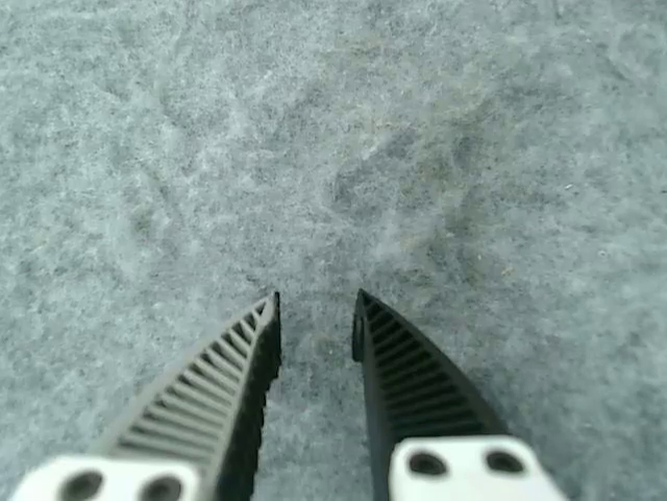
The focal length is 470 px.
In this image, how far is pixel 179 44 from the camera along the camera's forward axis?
167 mm

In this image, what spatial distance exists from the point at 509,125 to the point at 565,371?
0.079 meters

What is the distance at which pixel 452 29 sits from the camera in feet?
0.540

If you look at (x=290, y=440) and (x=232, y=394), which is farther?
(x=290, y=440)

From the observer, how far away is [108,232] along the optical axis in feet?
0.500

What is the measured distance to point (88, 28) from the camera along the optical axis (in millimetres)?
170

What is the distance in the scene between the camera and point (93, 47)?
168mm

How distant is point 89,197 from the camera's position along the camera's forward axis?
6.11 inches

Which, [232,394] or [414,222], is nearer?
[232,394]

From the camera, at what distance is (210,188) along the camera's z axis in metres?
0.154

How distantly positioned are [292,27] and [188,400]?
0.433ft

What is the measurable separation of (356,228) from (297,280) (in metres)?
0.025

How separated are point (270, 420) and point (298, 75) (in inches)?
4.44

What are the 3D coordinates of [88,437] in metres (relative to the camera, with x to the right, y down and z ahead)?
(-0.072, 0.054, 0.139)

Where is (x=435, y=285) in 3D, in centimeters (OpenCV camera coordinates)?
(3.1, 0.9, 14.5)

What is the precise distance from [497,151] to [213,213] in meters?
0.095

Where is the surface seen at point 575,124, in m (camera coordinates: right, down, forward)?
(0.080, -0.043, 0.155)

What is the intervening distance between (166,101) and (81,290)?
0.069 metres

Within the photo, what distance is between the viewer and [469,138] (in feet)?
0.510

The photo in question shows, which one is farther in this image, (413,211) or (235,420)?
(413,211)

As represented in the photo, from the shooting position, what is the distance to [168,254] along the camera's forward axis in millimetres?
150
